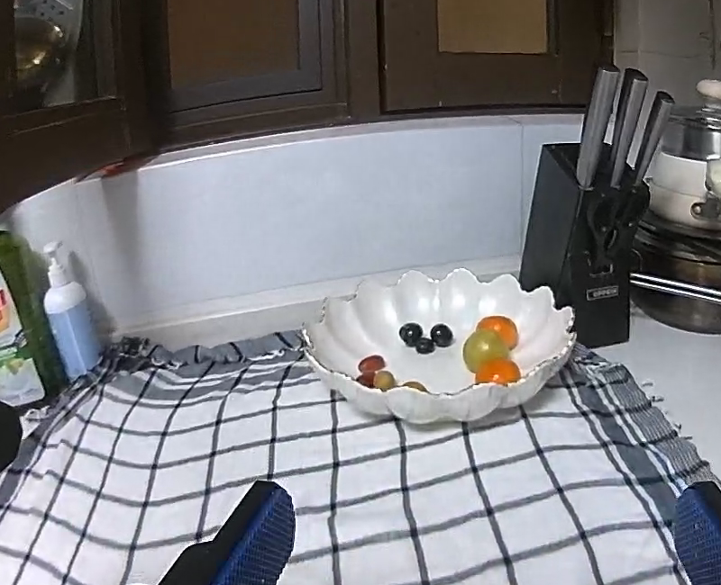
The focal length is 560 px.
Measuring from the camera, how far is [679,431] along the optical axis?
0.436m

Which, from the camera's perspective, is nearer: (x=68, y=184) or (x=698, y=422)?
(x=698, y=422)

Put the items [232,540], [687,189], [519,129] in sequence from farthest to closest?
[519,129] > [687,189] > [232,540]

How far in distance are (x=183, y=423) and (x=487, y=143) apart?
507 mm

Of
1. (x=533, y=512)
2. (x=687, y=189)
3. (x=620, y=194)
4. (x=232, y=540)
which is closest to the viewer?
(x=232, y=540)

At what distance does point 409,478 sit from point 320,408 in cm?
14.8

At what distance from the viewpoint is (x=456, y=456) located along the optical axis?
1.533 ft

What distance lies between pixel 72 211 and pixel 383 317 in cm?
43.4

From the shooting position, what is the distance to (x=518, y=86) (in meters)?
0.745

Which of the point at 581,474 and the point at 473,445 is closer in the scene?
the point at 581,474

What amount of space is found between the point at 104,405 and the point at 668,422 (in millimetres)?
626

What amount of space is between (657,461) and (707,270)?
0.966ft

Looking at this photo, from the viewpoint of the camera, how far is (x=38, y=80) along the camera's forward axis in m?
0.544

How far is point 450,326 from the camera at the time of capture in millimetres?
669

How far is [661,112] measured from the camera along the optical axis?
46.5cm

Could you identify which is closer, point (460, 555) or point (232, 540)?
point (232, 540)

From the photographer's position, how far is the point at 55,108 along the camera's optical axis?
1.562 feet

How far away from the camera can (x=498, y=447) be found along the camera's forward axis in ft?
1.540

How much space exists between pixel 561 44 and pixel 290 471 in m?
0.682

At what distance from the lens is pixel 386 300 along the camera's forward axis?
0.683 metres

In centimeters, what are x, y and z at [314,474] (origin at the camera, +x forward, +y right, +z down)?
(47.1, -4.5, 15.8)

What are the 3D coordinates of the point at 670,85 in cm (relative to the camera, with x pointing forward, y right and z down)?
(68.6, 43.9, -31.8)

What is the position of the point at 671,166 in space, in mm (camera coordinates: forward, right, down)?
(594, 374, -164)
